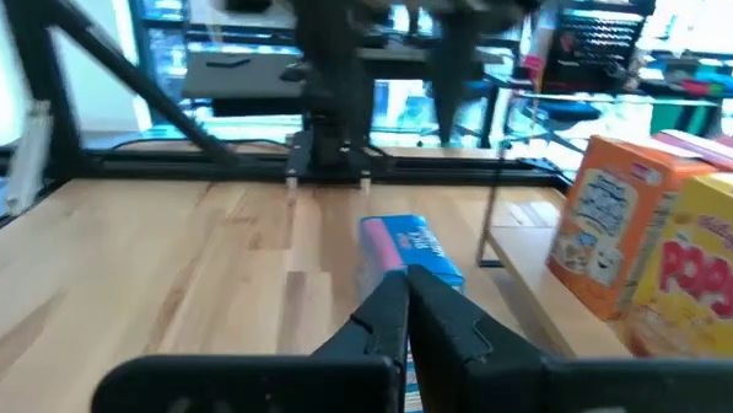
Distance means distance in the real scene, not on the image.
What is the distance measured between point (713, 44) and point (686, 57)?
33.55 inches

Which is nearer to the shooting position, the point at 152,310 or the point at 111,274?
the point at 152,310

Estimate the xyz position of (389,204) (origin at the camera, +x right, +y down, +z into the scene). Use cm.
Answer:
(3.3, -0.2, 55.5)

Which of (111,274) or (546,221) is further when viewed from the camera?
(546,221)

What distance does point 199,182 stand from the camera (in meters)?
0.588

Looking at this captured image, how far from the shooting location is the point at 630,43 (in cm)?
213.6

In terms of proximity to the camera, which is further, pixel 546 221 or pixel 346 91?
pixel 546 221

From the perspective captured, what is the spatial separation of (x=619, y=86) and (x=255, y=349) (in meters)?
2.588

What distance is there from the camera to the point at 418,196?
0.586 meters

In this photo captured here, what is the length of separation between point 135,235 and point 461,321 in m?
0.467

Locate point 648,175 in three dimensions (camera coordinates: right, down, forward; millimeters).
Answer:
(179, -20, 249)

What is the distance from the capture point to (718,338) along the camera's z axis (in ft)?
0.656

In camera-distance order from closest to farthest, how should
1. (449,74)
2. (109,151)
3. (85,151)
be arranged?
(449,74)
(85,151)
(109,151)

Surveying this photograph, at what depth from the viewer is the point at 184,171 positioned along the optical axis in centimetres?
59.0

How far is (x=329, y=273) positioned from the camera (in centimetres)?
40.6

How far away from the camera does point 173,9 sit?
299.3 cm

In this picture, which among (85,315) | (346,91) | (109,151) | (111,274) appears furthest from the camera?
(109,151)

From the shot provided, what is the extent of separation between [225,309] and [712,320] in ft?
1.112

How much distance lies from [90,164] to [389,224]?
0.530 m

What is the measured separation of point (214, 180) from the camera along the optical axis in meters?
0.595

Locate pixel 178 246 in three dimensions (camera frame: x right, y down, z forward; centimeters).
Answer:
(-20.5, 4.4, 43.4)

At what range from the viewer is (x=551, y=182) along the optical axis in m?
0.644

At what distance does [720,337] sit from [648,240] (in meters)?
0.071
